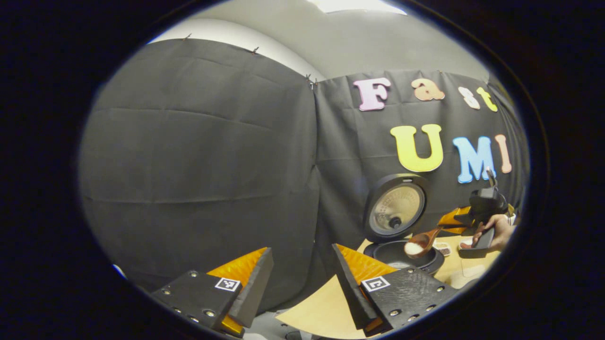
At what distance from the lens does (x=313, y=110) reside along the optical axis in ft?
3.935

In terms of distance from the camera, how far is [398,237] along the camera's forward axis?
454mm

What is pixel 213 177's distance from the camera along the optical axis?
1.913 feet

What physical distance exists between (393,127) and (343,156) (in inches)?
17.11

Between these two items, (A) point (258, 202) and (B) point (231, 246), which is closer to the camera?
(B) point (231, 246)

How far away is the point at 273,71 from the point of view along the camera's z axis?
3.023 feet

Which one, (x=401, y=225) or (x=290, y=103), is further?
(x=290, y=103)

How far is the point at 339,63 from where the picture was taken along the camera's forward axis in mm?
2158

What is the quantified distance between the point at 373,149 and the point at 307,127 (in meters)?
0.527

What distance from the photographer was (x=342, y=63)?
214.6cm

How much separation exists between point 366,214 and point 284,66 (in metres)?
1.411

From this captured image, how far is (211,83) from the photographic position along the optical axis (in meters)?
0.550

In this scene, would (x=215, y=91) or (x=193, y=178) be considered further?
(x=215, y=91)

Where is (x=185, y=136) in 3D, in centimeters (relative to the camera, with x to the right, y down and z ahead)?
(-49.8, -17.2, 48.1)

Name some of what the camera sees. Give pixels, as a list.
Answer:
- table (321, 307)
- open rice cooker (401, 255)

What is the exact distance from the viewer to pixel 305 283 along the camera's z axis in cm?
89.9

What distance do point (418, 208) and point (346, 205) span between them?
0.584 meters

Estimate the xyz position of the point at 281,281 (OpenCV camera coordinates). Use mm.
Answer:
(-142, 843, 757)
